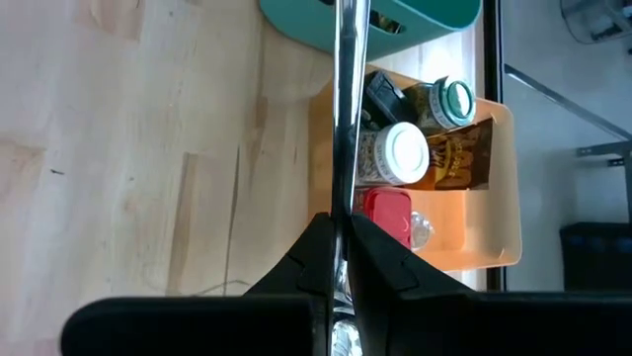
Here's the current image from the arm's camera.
If this photo were cropped to just its right half, would most of the green-lidded jar survive the crop?
Answer: yes
Is the green-lidded jar most distant from the right or left edge of the photo?
Answer: left
